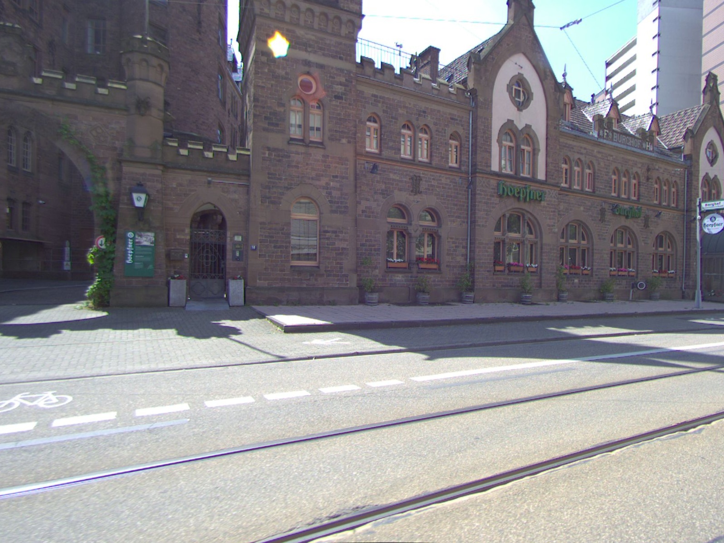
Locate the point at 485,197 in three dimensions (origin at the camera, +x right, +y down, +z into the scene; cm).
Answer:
(520, -298, 1845)

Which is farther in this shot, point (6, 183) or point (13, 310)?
point (6, 183)

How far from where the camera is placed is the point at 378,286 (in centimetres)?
1650

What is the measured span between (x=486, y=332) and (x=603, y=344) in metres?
2.70

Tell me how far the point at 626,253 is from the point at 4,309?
2711 centimetres

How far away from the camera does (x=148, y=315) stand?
37.8ft

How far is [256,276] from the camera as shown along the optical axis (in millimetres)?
14449

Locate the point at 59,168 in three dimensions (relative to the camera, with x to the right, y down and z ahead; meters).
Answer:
(-17.40, -5.71, 26.77)

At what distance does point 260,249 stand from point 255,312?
9.18 ft

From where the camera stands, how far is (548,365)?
23.7ft

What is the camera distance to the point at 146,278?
13271 millimetres

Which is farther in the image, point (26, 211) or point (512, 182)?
point (26, 211)

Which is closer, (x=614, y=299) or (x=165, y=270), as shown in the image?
(x=165, y=270)

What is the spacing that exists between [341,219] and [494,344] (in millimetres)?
7535

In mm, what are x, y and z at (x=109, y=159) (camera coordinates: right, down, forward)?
(-7295, -3118, 13379)

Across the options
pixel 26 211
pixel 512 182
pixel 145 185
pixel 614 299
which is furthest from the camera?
pixel 26 211

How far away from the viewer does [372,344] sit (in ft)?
29.6

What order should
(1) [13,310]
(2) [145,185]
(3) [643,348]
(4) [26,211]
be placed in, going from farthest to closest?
(4) [26,211]
(2) [145,185]
(1) [13,310]
(3) [643,348]

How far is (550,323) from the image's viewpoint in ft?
43.9

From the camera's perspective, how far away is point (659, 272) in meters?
25.8

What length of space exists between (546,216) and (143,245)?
16.5 meters

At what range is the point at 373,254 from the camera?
16443 mm

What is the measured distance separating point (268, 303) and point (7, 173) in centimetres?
1737
